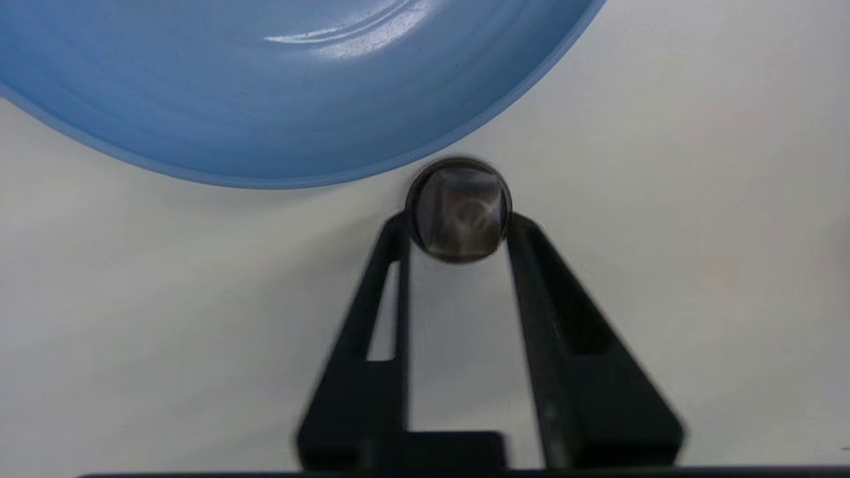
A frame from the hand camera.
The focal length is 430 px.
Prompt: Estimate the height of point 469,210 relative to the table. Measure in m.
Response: Roughly 0.031 meters

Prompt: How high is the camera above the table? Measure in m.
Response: Roughly 0.145 meters

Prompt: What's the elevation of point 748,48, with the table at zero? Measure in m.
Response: Roughly 0.000 meters

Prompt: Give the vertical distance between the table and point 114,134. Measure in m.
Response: Roughly 0.025 meters

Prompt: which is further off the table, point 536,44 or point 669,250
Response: Point 536,44

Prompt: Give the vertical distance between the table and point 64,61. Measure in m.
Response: Roughly 0.018 meters

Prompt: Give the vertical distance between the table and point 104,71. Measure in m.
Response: Roughly 0.015 meters

